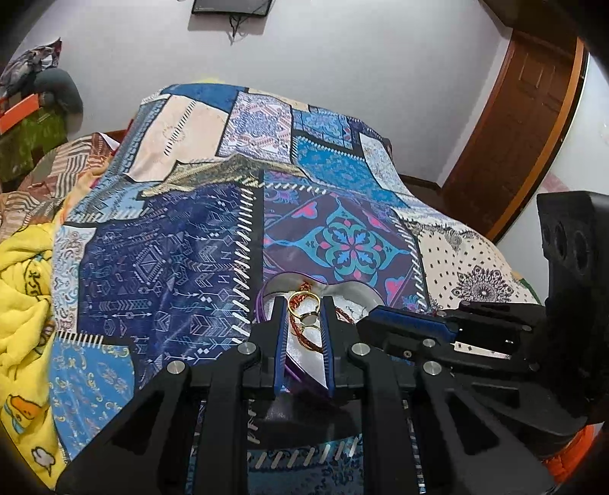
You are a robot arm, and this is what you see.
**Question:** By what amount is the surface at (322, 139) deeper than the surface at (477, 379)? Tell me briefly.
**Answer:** Something like 520 millimeters.

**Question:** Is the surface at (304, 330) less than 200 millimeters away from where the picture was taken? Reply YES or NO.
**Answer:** YES.

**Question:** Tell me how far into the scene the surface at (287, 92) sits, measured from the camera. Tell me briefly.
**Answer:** Its depth is about 1147 millimeters.

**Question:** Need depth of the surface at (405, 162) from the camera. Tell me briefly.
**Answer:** Around 1753 millimeters.

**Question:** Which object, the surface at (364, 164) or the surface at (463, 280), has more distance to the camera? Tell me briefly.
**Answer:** The surface at (364, 164), I'd say.

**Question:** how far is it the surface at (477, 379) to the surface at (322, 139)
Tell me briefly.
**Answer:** Estimated: 624 millimeters.

